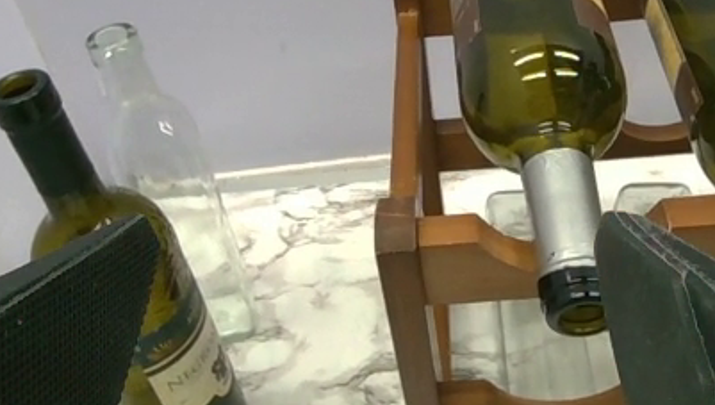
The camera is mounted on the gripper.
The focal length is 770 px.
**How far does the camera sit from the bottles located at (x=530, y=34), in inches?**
12.7in

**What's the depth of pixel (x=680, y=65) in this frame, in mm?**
326mm

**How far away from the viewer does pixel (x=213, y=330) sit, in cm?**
48.3cm

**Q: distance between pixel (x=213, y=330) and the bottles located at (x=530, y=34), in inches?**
10.7in

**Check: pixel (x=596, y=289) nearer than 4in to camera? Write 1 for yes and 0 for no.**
0

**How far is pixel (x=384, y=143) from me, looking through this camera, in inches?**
29.3in

